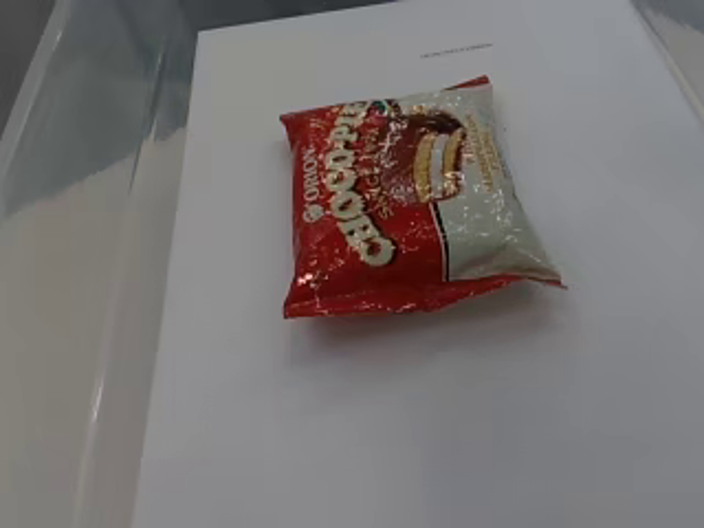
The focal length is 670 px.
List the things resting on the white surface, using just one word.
Packet
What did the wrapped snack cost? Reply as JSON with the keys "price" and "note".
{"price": null, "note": "The photo doesn't show what it cost, so I can't tell."}
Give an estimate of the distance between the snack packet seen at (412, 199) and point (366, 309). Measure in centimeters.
approx. 4.5 centimetres
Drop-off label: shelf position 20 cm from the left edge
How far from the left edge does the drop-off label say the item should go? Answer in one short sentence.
The label says it should go 20 cm from the left edge.
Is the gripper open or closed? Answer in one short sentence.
No gripper can be seen in the photo, so I can't tell whether it is open or closed.
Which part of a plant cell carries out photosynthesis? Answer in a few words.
The chloroplast
